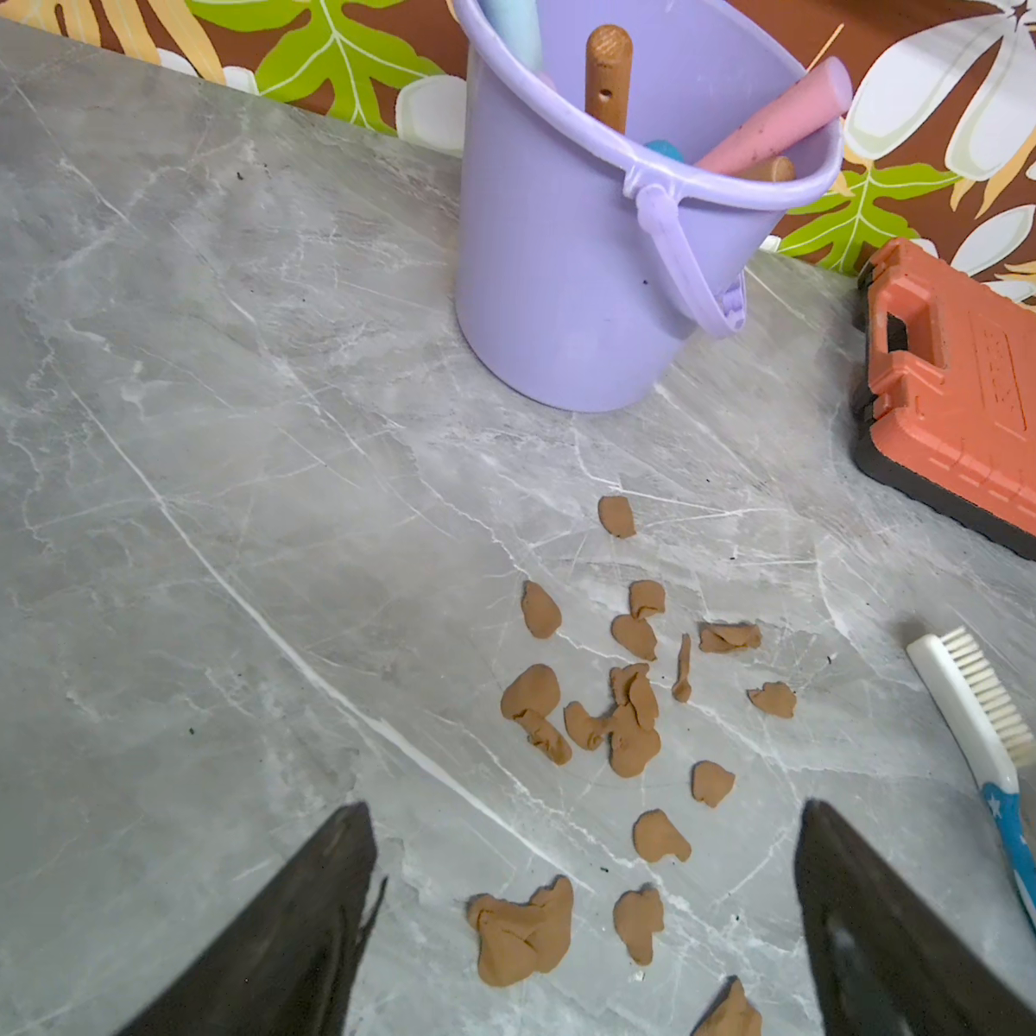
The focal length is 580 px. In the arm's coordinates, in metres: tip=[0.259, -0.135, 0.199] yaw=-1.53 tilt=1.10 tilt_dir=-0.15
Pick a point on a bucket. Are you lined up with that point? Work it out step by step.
Bucket: pixel (594, 268)
Going straight down, the gripper lands at: (428, 896)
Gap right in the image ≈ 0.028 m
Gap up in the image ≈ 0.239 m
Image right, in the arm's axes = (cos(yaw), sin(yaw)) = (cos(-1.53), sin(-1.53)) = (0.041, -0.999)
Image up, in the arm's axes = (-sin(yaw), cos(yaw)) = (0.999, 0.041)
Move = gap right × image right + gap up × image up = 0.028 × (0.041, -0.999) + 0.239 × (0.999, 0.041) = (0.240, -0.018) m
Target = tip + move = (0.259, -0.135) + (0.240, -0.018) = (0.499, -0.153) m
Distance to move = √(0.240² + (-0.018)²) = 0.241 m
Lined up (within 0.02 m)? 0.241 ≥ 0.02, so no
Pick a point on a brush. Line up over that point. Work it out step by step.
Brush: pixel (985, 721)
Going straight down, the gripper lands at: (428, 896)
Gap right in the image ≈ 0.319 m
Gap up in the image ≈ 0.087 m
Image right, in the arm's axes = (cos(yaw), sin(yaw)) = (cos(-1.53), sin(-1.53)) = (0.041, -0.999)
Image up, in the arm's axes = (-sin(yaw), cos(yaw)) = (0.999, 0.041)
Move = gap right × image right + gap up × image up = 0.319 × (0.041, -0.999) + 0.087 × (0.999, 0.041) = (0.100, -0.315) m
Target = tip + move = (0.259, -0.135) + (0.100, -0.315) = (0.359, -0.450) m
Distance to move = √(0.100² + (-0.315)²) = 0.330 m
Lined up before the move (within 0.02 m)? 0.330 ≥ 0.02, so no
